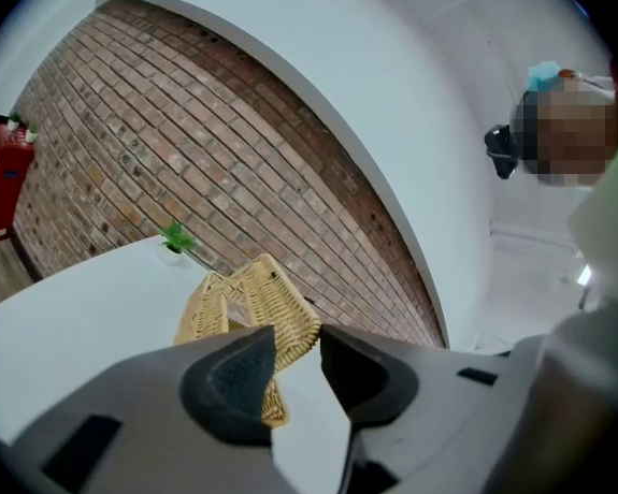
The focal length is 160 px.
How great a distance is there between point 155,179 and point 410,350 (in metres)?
0.67

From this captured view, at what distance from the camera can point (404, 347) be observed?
7.0 cm

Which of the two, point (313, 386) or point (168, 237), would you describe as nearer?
point (168, 237)

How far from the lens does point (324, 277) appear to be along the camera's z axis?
2.229ft

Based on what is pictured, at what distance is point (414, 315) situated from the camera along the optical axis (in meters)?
1.10

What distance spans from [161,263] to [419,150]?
1028mm

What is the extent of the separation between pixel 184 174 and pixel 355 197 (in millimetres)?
644

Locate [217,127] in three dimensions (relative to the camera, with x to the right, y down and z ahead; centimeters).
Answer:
(-29.2, -39.6, 40.9)

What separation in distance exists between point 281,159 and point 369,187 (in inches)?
15.89

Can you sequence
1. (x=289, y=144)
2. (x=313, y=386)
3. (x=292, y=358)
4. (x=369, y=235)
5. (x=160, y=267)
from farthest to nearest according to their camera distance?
(x=369, y=235) > (x=289, y=144) > (x=313, y=386) > (x=160, y=267) > (x=292, y=358)

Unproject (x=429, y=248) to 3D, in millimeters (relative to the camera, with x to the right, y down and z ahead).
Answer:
(631, 9, 754)

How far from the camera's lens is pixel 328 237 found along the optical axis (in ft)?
2.13

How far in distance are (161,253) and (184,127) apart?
1.365 feet

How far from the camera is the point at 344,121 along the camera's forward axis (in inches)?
17.41

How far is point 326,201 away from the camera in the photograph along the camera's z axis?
2.019 ft

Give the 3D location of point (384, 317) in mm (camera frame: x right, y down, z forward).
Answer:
(472, 436, 926)

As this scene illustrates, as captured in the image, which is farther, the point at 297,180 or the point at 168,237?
the point at 297,180

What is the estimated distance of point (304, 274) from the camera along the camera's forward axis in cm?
64.0

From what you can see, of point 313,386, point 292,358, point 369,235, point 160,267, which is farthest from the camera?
point 369,235

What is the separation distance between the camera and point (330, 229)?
2.122 ft

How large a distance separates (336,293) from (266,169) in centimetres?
59.5

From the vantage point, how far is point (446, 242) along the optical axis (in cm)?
84.0

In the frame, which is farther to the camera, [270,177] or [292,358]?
[270,177]
